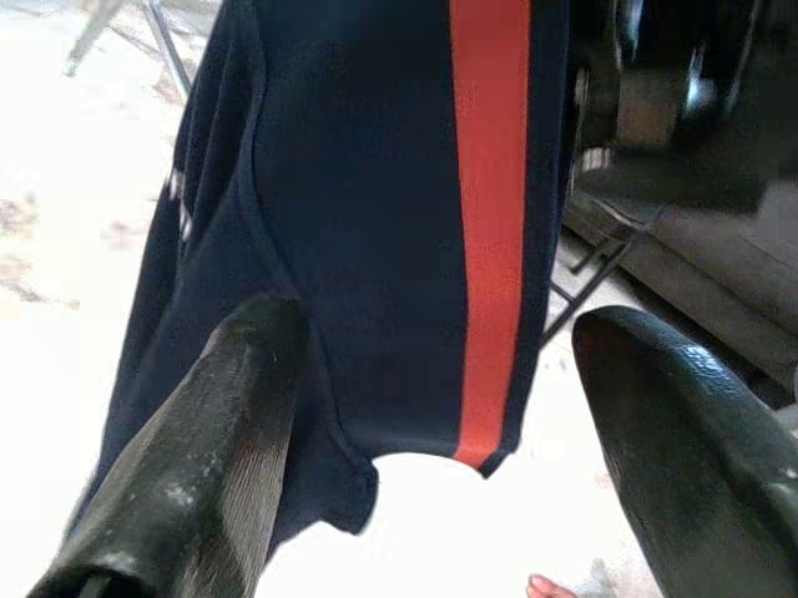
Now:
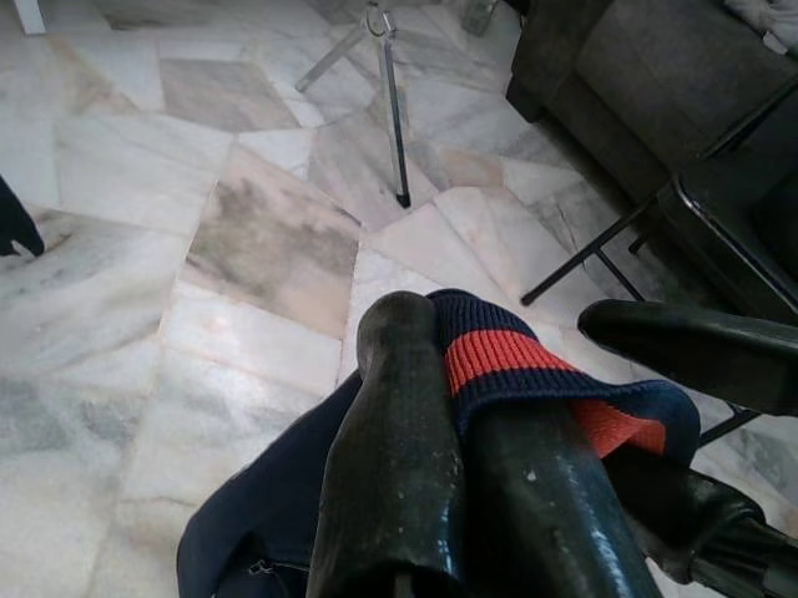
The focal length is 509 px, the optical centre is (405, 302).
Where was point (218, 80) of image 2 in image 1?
out of view
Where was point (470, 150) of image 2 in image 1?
hidden
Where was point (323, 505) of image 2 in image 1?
on the gripper
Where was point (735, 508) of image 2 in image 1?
moved
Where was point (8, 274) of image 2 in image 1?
out of view
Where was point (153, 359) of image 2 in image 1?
out of view
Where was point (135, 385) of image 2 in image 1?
out of view
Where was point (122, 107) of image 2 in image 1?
out of view
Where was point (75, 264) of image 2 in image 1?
out of view
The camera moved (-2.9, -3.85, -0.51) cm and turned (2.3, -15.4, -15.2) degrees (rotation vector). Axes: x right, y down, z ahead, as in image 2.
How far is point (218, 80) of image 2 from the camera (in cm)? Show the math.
Match in image 1: out of view, so can't triangulate
Estimated depth: about 120.4 cm
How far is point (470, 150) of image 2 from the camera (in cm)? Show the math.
Match in image 1: hidden, so can't triangulate
Estimated depth: about 136.0 cm
